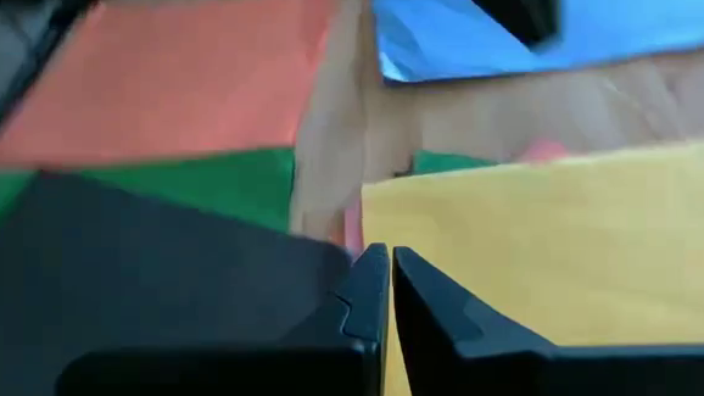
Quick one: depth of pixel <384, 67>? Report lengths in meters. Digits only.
0.334
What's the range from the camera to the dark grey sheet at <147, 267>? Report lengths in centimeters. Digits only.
26.5
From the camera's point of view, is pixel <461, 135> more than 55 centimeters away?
nope
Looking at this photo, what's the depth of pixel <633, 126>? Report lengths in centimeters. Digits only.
26.8
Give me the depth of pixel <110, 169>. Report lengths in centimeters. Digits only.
31.8
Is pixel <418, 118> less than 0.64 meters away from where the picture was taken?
yep
